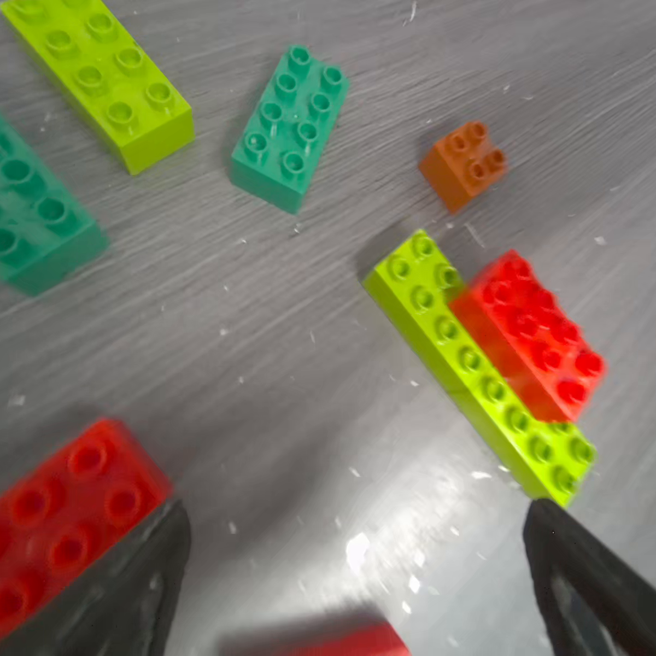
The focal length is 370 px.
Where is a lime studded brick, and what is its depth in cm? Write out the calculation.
Position in the image: (546, 454)
Edge pixels: (390, 254), (576, 489)
Span in pixels = sqrt((576 - 390)**2 + (489 - 254)**2) = 300 px
Actual span ~ 12.5 cm
Depth = focal length * actual span / span in pixels = 370 * 12.5 / 300 = 15.4 cm
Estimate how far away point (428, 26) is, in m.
0.229
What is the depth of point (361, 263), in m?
0.175
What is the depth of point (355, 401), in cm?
15.9
